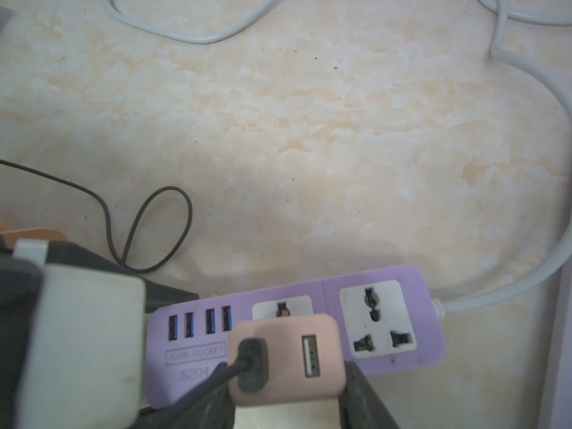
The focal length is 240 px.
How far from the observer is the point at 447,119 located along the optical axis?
19.2 cm

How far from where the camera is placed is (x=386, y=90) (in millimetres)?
208

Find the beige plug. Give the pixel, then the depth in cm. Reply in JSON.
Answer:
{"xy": [284, 356], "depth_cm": 7.8}

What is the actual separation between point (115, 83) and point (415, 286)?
30.4 cm

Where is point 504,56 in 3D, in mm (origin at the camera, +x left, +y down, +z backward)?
(-179, -120, -202)

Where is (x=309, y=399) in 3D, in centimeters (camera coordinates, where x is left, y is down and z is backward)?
(-0.7, 5.5, -7.4)

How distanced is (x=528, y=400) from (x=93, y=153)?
13.48 inches

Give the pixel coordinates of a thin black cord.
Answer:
(154, 223)

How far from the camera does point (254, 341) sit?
0.248 ft

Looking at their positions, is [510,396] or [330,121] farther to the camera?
[330,121]

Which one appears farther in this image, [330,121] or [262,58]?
[262,58]

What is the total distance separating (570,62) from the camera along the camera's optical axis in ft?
0.658

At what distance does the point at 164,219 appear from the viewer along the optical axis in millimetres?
183

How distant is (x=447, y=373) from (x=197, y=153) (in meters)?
0.222

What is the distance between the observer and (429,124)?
7.56 inches

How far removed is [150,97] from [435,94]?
252 millimetres

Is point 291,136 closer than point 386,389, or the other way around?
point 386,389

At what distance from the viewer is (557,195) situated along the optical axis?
0.163 metres

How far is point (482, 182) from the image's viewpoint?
0.561 feet
